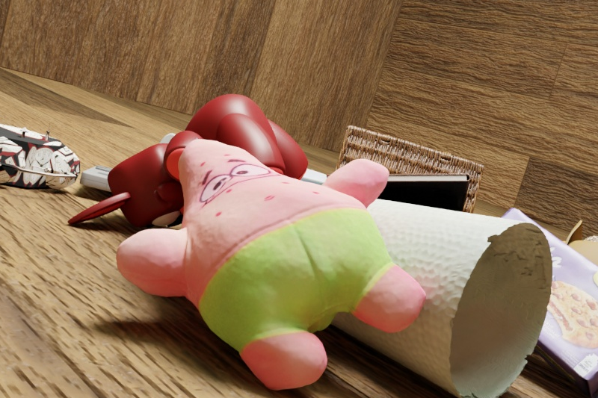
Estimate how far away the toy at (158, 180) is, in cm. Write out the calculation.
Endpoints: (68, 224), (295, 140)
True span ~ 24.0 cm
Span in pixels = sqrt((295 - 68)**2 + (224 - 140)**2) = 242 px
Focal length ~ 690 px
Distance from the camera = focal length * true span / span in pixels = 690 * 24.0 / 242 = 68.4 cm
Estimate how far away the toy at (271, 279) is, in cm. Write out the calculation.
Endpoints: (119, 271), (408, 273)
True span ~ 19.7 cm
Span in pixels = sqrt((408 - 119)**2 + (273 - 271)**2) = 289 px
Distance from the camera = focal length * true span / span in pixels = 690 * 19.7 / 289 = 47.0 cm
